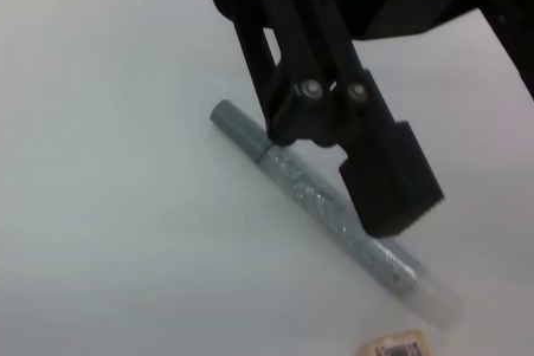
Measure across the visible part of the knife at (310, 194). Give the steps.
Real span ≈ 13.1 cm
Edges: (213, 110), (454, 320)
Span in pixels = √((454 − 213)² + (320 − 110)²) = 320 px
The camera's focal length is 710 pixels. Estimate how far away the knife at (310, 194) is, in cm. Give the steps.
Depth = focal length × real span / span in pixels = 710 × 13.1 / 320 = 29.1 cm
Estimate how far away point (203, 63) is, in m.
0.346
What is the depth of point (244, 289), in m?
0.287
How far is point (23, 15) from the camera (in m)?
0.364
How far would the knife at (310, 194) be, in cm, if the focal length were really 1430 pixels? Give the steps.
Depth = focal length × real span / span in pixels = 1430 × 13.1 / 320 = 58.5 cm
